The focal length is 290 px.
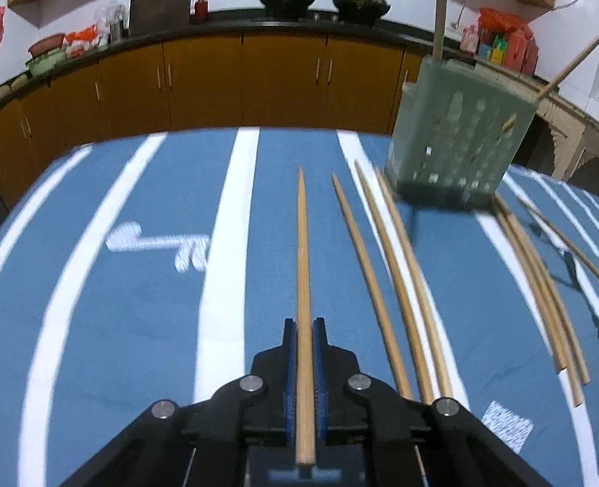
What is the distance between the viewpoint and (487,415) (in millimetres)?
125

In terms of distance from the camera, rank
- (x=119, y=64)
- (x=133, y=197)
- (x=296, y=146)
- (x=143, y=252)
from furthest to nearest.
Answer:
1. (x=119, y=64)
2. (x=296, y=146)
3. (x=133, y=197)
4. (x=143, y=252)

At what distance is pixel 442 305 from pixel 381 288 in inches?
1.95

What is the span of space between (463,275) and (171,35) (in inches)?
56.92

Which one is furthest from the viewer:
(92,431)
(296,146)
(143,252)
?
(296,146)

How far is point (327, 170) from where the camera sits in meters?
0.30

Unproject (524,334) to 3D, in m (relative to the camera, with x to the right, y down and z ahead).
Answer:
(0.180, 0.070, 0.167)

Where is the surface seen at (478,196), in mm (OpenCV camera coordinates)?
(198, -55, 269)

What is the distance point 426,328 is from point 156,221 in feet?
0.76

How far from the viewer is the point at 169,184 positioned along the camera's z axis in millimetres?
268

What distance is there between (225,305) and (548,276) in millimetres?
305

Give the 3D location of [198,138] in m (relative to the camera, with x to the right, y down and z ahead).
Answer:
(-0.133, -0.139, 0.342)

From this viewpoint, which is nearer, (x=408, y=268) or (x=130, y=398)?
(x=130, y=398)

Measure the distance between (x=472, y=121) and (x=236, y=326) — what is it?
0.830ft

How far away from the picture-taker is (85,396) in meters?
0.12

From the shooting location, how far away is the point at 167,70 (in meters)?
1.08

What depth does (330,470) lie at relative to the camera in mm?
109

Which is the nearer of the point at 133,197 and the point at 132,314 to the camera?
the point at 132,314

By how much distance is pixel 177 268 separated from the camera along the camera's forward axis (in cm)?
19.4

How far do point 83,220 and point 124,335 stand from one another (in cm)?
15.1

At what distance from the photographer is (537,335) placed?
0.544 feet

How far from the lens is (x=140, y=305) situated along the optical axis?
169mm

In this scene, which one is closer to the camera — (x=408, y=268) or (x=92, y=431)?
(x=92, y=431)
